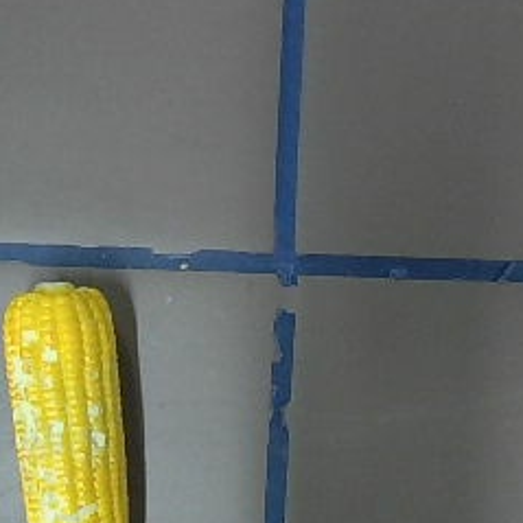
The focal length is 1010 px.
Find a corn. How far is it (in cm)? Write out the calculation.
Location: (60, 338)
Edge pixels: (22, 483), (125, 472)
Apparent size = √((125 − 22)² + (483 − 472)²) = 104 px
True size ≈ 4.6 cm
Depth = focal length × true size ÷ apparent size = 1010 × 4.6 ÷ 104 = 44.7 cm
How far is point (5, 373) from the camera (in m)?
0.49
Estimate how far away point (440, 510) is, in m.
0.49
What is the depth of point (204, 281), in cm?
47.6
